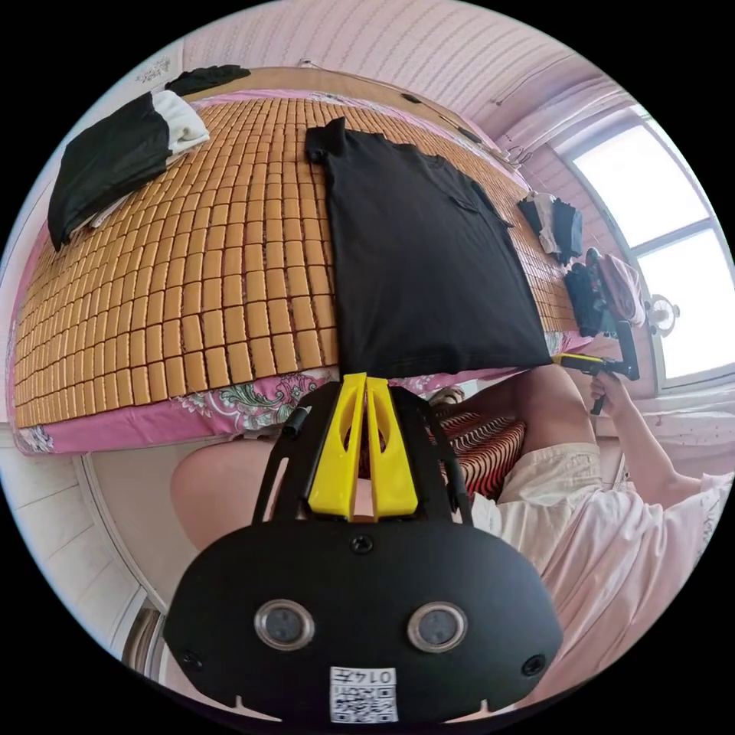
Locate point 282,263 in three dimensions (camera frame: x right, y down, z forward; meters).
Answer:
(-0.110, -0.140, 0.239)

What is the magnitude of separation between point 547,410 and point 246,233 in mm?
659

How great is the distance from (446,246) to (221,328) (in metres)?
0.40

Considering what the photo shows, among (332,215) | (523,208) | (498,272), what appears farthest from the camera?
(523,208)

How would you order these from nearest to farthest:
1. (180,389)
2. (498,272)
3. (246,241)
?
(180,389), (246,241), (498,272)

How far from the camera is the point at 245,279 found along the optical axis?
22.2 cm

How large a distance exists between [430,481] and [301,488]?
4.4cm

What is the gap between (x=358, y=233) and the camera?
283 millimetres

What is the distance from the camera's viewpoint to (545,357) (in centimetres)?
46.6

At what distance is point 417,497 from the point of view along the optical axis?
0.06 meters

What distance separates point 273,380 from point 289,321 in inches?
2.74

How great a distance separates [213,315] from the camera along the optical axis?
202 mm

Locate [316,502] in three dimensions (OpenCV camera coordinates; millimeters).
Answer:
(-17, 41, 60)

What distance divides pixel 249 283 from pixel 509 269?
1.868 feet

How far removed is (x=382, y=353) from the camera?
277 mm

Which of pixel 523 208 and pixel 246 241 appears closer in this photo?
pixel 246 241

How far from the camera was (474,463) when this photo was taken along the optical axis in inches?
12.70

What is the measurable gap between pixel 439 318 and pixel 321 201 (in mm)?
268

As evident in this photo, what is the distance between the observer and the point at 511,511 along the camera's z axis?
246mm

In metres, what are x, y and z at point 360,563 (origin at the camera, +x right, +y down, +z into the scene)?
(-0.002, 0.047, 0.041)

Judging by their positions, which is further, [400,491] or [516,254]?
[516,254]

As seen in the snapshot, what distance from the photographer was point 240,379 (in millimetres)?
207

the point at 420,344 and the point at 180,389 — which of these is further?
the point at 420,344
